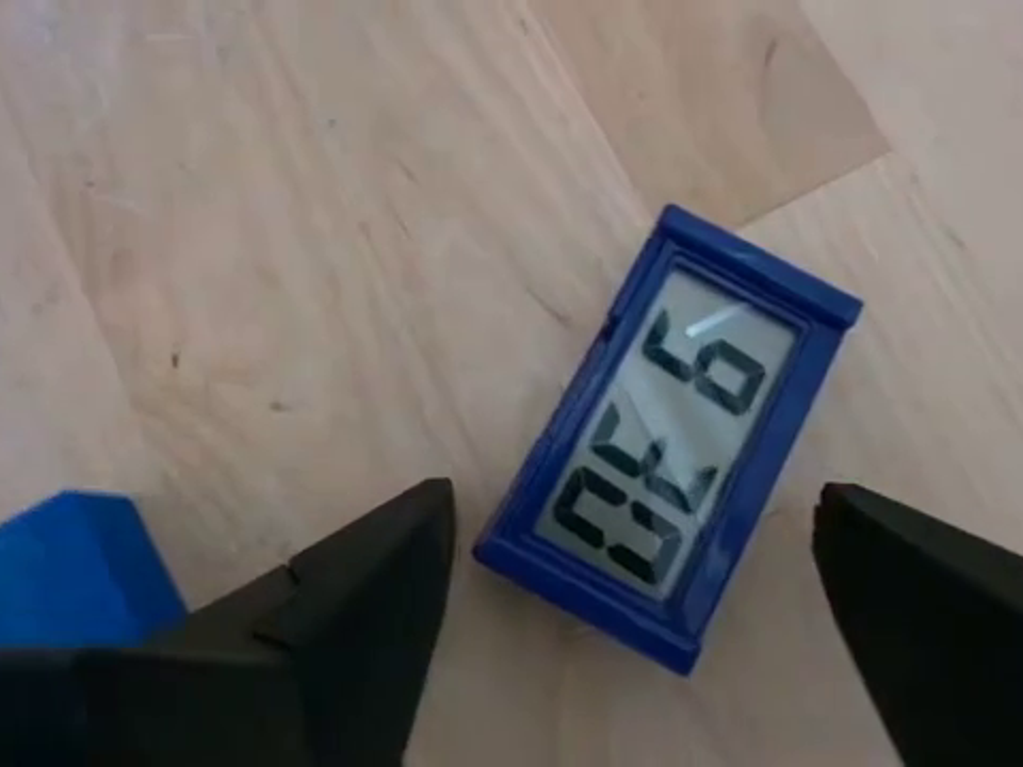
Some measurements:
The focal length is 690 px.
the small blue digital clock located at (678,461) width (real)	34 mm.
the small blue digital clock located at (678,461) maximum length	61 mm.
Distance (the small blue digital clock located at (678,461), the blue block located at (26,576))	92 mm.
